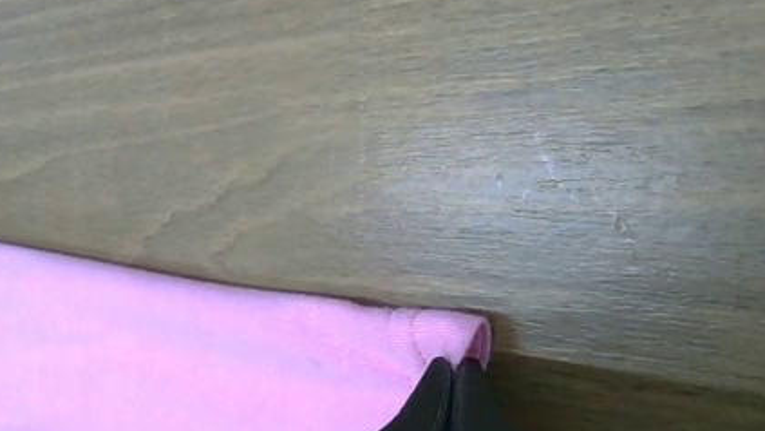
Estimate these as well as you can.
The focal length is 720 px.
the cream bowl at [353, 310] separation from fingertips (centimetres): no cream bowl in this image
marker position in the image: can't see any marker
